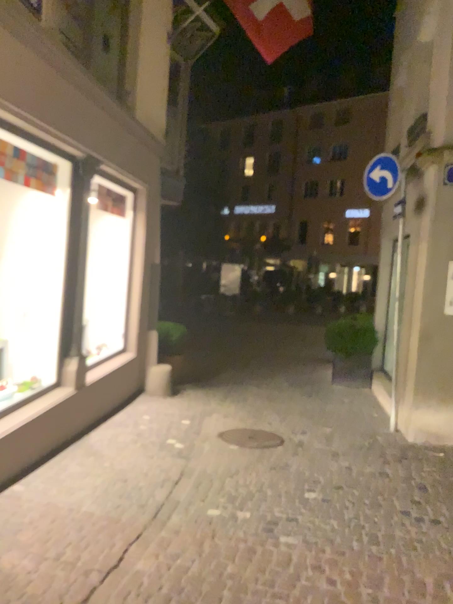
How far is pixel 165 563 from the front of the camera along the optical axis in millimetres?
2941

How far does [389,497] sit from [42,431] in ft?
9.58

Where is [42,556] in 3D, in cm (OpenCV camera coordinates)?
(-104, 148, 289)

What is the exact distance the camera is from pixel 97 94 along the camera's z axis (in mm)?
4988

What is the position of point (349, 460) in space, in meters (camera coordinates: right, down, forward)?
(1.16, 1.55, 4.80)

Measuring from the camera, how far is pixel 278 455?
192 inches

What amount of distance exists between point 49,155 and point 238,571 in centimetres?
346

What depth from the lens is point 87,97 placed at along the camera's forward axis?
186 inches

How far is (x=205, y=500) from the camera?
383cm

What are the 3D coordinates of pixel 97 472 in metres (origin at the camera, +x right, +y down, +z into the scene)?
(-1.07, 1.47, 4.25)

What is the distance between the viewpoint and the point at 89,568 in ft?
9.30

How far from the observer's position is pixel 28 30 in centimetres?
346

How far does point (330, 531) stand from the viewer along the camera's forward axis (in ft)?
11.3

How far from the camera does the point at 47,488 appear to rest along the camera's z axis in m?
3.81
